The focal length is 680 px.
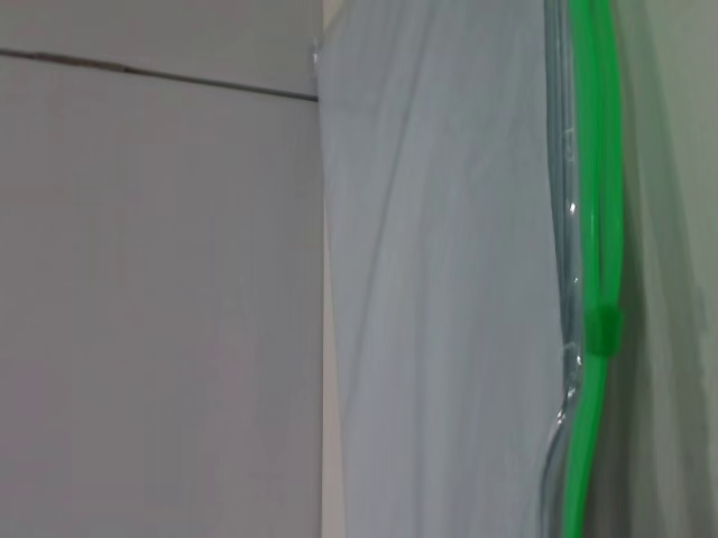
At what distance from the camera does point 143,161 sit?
0.396m

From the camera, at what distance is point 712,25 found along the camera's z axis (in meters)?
0.179

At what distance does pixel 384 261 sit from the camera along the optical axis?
1.150 feet

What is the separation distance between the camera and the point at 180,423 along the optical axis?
0.386 m

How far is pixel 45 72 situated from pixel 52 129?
0.099 ft

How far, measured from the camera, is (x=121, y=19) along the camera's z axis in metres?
0.383

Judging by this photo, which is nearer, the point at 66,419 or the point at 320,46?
the point at 66,419

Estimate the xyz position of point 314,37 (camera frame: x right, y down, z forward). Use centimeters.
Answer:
(-2.4, -15.1, 44.1)

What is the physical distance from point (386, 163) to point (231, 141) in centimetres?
11.5

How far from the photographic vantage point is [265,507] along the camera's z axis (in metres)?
0.394

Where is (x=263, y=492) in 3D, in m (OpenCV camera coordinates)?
(-0.051, 0.127, 0.396)

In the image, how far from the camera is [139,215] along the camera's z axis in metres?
0.396

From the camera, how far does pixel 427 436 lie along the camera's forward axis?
0.298m

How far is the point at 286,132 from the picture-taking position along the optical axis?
1.419 feet

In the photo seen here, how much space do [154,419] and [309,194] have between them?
0.545 feet

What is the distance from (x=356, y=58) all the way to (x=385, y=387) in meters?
0.190

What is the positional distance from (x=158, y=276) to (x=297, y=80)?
152 millimetres

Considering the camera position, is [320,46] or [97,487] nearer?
[97,487]

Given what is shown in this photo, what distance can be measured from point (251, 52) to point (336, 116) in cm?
6.4

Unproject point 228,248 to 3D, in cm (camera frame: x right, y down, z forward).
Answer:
(-7.5, -1.5, 41.7)
